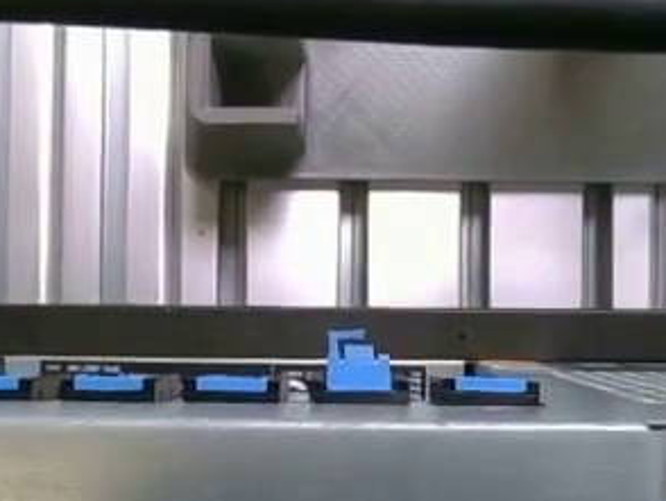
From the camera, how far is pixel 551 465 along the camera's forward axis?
11.7 cm

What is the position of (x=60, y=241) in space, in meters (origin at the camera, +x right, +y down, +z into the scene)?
(-0.090, -0.003, 0.293)

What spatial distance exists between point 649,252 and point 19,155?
0.209 metres

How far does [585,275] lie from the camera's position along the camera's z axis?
29.1 centimetres

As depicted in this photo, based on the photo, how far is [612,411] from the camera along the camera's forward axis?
134mm

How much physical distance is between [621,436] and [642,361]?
163mm

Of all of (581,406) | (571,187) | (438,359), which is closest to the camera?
(581,406)

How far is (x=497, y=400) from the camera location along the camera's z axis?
0.451 feet

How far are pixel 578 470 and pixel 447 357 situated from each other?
6.09 inches

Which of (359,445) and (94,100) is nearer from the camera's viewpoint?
(359,445)

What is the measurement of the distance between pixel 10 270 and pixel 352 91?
0.126 metres

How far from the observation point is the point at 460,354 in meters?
0.271

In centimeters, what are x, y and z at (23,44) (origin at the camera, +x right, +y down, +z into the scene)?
(-10.3, -6.8, 29.9)

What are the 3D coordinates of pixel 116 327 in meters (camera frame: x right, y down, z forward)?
(-0.068, 0.024, 0.276)

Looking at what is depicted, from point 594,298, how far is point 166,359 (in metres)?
0.139

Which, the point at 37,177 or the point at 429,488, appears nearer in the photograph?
the point at 429,488

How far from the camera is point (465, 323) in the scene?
0.894 ft

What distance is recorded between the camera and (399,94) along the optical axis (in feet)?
0.954

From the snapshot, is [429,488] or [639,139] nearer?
[429,488]

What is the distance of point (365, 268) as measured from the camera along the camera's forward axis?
11.47 inches

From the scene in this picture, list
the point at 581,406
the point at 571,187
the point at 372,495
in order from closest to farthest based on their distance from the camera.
the point at 372,495
the point at 581,406
the point at 571,187

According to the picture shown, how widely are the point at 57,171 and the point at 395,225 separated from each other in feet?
0.370

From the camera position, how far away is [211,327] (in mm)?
276
